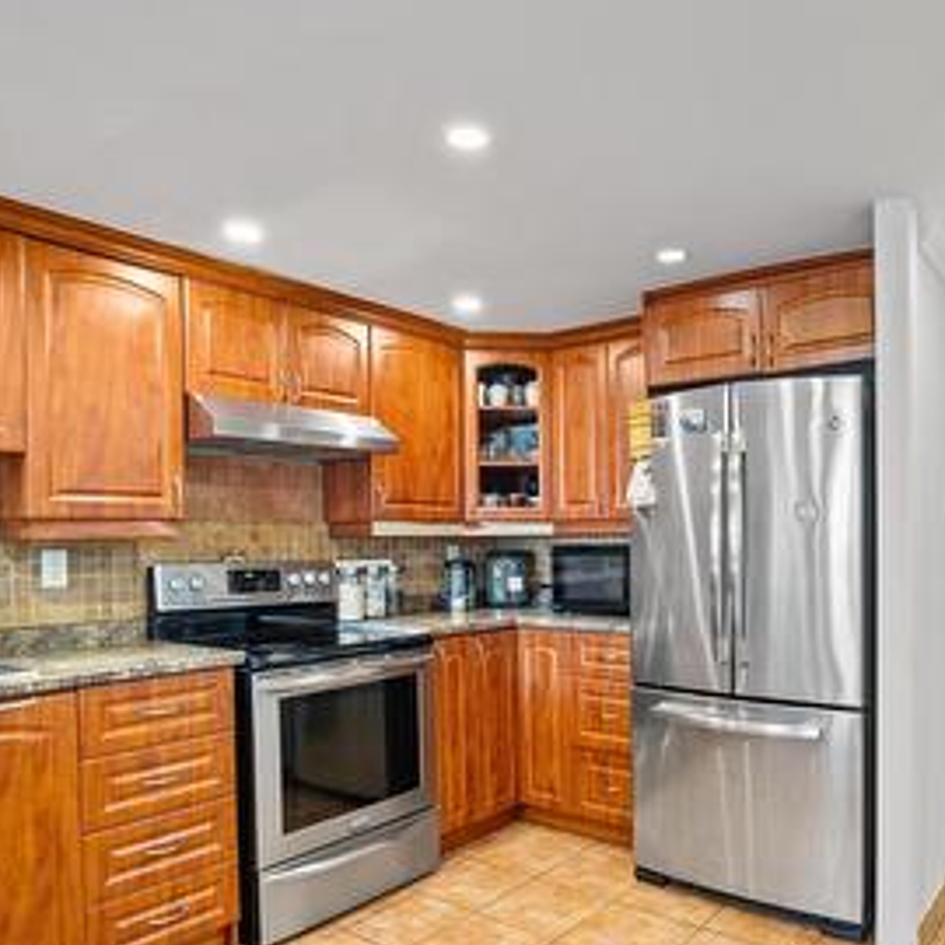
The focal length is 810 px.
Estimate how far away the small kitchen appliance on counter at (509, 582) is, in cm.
402.0
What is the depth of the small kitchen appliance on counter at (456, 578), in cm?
395.3
